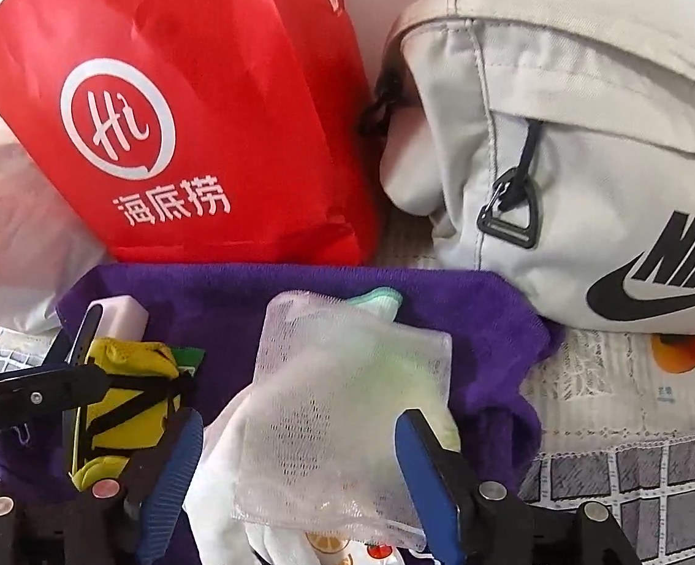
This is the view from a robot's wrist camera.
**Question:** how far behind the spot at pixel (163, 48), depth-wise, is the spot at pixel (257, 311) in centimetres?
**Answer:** 11.1cm.

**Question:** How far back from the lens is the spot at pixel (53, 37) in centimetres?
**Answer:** 12.5cm.

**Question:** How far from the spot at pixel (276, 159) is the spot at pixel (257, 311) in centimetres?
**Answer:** 10.7cm.

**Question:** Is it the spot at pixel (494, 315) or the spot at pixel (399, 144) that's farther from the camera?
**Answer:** The spot at pixel (399, 144).

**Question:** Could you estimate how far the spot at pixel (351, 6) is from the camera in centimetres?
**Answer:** 20.8cm.

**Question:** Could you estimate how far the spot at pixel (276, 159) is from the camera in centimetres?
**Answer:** 18.5cm.

